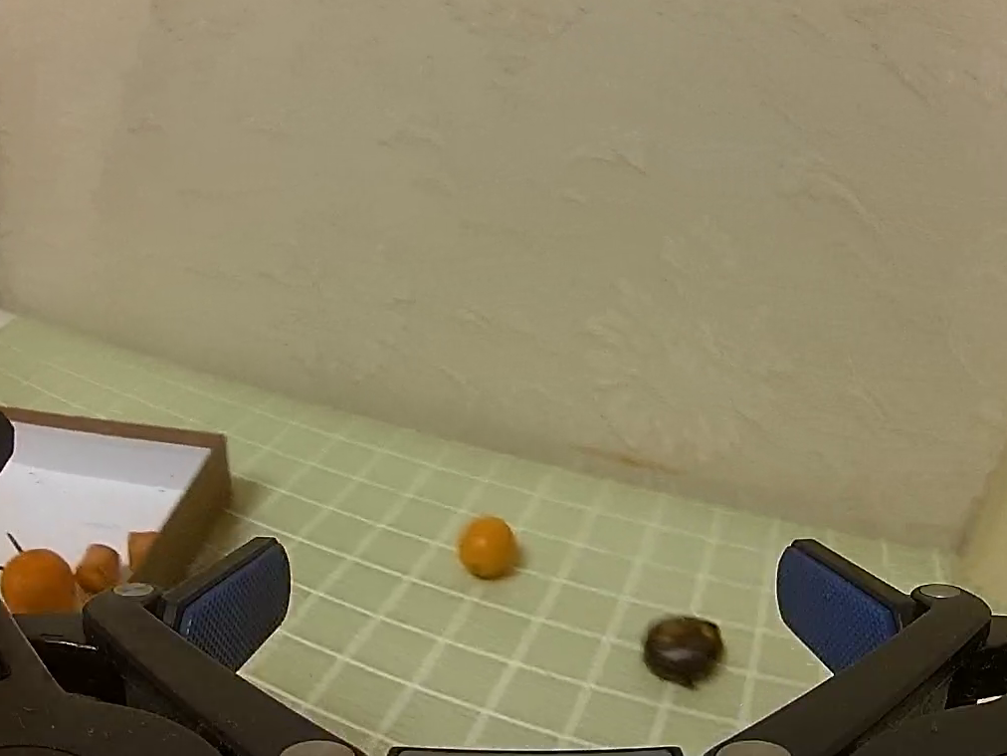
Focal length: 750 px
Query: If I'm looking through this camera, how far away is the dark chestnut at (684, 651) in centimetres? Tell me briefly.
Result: Depth: 33.0 cm.
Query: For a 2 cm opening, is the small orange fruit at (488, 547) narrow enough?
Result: Nope.
